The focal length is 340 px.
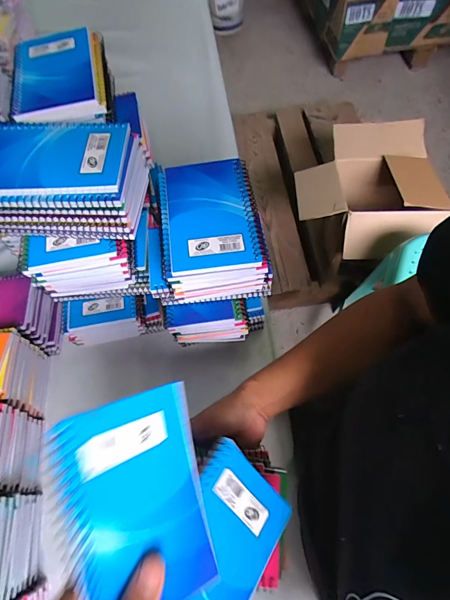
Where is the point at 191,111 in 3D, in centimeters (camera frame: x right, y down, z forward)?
(-8.5, -47.9, 86.5)

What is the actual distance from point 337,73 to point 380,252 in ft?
5.055

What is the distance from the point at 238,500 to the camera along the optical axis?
0.256 m

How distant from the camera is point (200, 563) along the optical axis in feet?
0.730

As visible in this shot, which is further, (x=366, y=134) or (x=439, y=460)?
(x=366, y=134)

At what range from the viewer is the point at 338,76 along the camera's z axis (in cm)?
200.3

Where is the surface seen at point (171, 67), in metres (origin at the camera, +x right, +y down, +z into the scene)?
(-0.125, -0.542, 0.794)

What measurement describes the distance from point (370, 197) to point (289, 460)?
3.644ft

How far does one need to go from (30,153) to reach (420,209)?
3.132ft

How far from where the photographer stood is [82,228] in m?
0.310

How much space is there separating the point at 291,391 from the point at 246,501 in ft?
0.397

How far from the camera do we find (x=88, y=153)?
0.295 metres

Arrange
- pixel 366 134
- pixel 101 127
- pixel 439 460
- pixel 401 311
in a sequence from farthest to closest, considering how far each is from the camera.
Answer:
pixel 366 134 > pixel 401 311 > pixel 101 127 > pixel 439 460

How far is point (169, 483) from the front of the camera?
0.220 m

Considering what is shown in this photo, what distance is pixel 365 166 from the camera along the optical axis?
3.778 ft

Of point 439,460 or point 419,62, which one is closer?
point 439,460

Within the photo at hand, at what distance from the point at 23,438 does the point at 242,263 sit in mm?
347

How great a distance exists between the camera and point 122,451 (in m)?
0.202

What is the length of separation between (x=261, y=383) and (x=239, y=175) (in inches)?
8.58

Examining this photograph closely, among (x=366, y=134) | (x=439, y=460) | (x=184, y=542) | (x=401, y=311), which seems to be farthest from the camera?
(x=366, y=134)

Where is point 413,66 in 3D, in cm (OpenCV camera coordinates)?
(112.2, -138.9, 201.9)

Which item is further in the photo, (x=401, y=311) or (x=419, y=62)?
(x=419, y=62)

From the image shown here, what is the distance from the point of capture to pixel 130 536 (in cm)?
19.5
